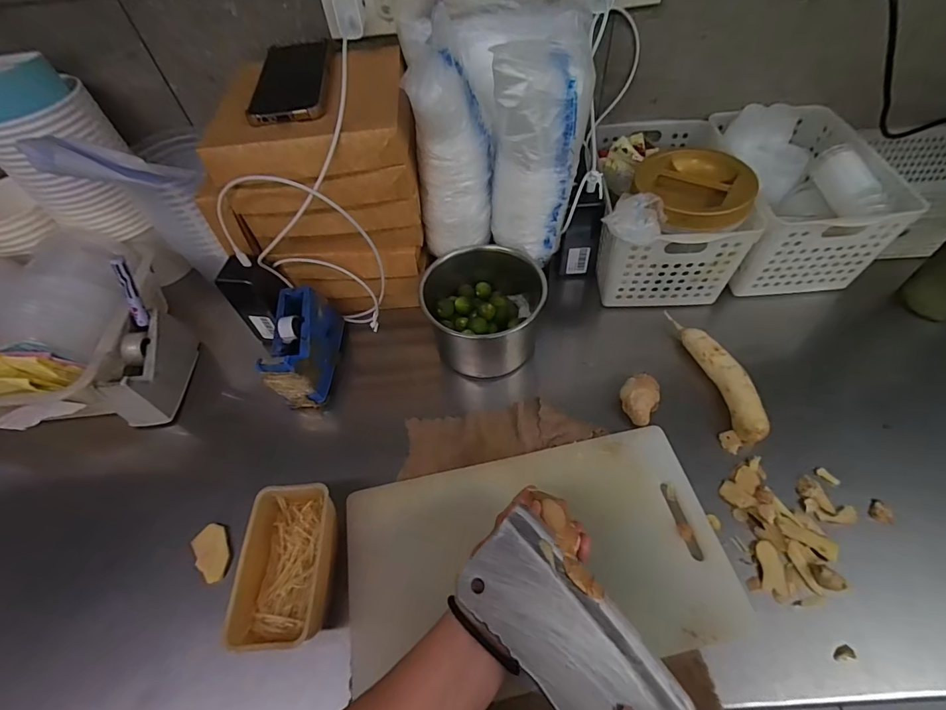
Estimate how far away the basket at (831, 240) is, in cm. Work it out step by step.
Opposite edges: (822, 105), (749, 297)
Real size ≈ 29.3 cm
Size in pixels = sqrt((822 - 749)^2 + (297 - 105)^2) = 205 px
Focal length ≈ 430 px
Depth = focal length * real size / size in pixels = 430 * 29.3 / 205 = 61.5 cm
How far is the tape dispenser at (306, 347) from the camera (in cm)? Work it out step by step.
Opposite edges: (318, 294), (285, 399)
Real size ≈ 14.6 cm
Size in pixels = sqrt((318 - 285)^2 + (399 - 294)^2) = 110 px
Depth = focal length * real size / size in pixels = 430 * 14.6 / 110 = 57.1 cm
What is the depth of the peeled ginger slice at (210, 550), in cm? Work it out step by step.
Opposite edges: (206, 526), (218, 582)
Real size ≈ 6.2 cm
Size in pixels = sqrt((218 - 206)^2 + (582 - 526)^2) = 57 px
Depth = focal length * real size / size in pixels = 430 * 6.2 / 57 = 46.8 cm
